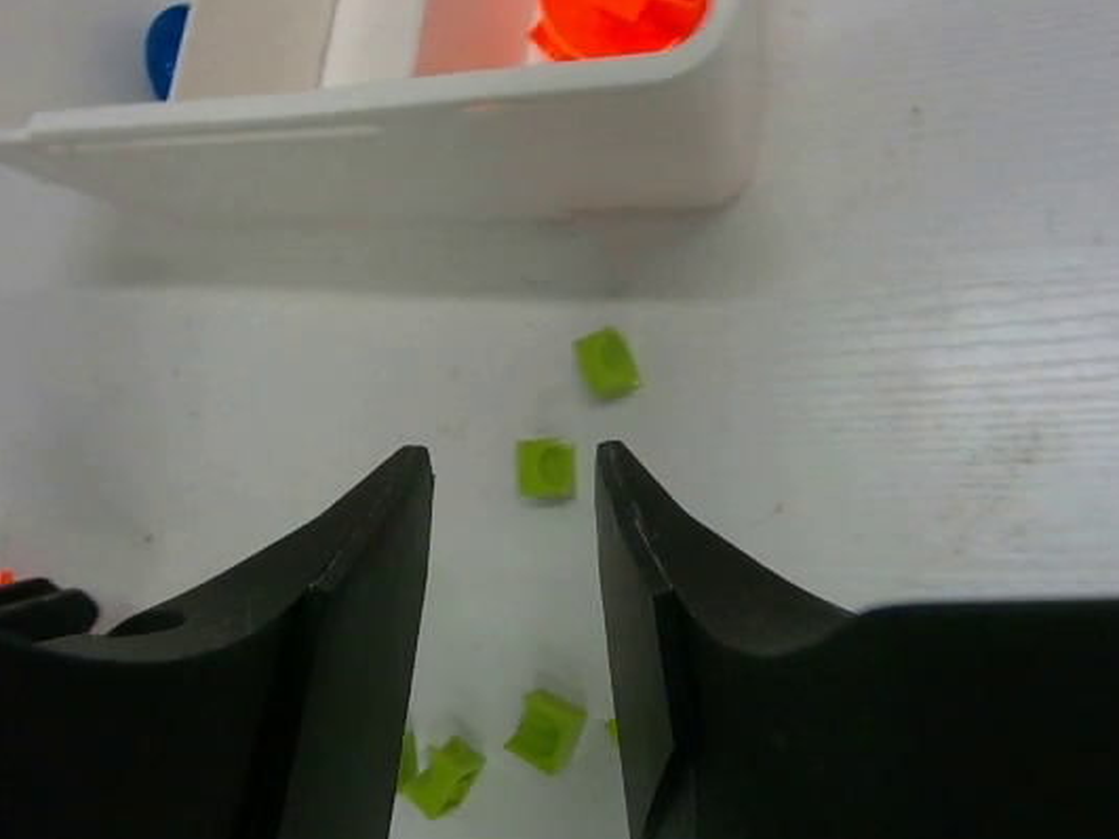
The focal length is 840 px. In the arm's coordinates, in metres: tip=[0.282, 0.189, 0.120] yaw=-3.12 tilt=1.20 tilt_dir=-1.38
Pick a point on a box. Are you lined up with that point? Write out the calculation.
Box: at (390, 20)
Going straight down, the gripper lands at: (666, 513)
Offset right in the picture ~ -0.092 m
Offset up in the picture ~ 0.184 m
Picture right, in the arm's axes = (cos(yaw), sin(yaw)) = (cos(-3.12), sin(-3.12)) = (-1.000, -0.022)
Picture up, in the arm's axes = (-sin(yaw), cos(yaw)) = (0.022, -1.000)
Move = offset right * picture right + offset up * picture up = -0.092 * (-1.000, -0.022) + 0.184 * (0.022, -1.000) = (0.096, -0.182) m
New position = tip + move = (0.282, 0.189) + (0.096, -0.182) = (0.378, 0.007) m
Distance to move = sqrt(0.096**2 + (-0.182)**2) = 0.206 m
Lined up (within 0.02 m)? 0.206 >= 0.02, so no
